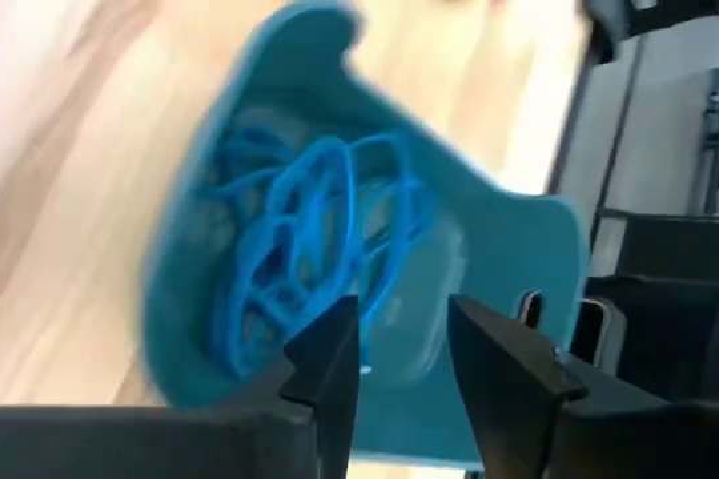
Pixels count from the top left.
How far do I shift left or right to line up with the blue basket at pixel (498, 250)? Tell me briefly.
Something like 0.052 m to the right.
what depth is the blue basket at
Answer in a sentence.
The depth is 0.196 m.
